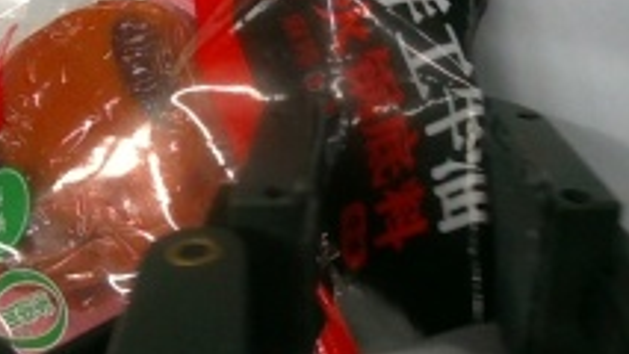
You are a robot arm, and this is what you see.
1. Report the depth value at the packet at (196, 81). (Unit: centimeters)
Approx. 12.0 centimeters
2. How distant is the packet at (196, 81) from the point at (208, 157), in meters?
Approx. 0.018 meters
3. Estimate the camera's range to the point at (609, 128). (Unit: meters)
Approx. 0.110 meters
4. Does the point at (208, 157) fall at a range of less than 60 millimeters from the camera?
Nope
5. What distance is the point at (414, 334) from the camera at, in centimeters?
Approx. 10.1 centimeters
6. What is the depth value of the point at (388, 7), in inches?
Approx. 4.3 inches
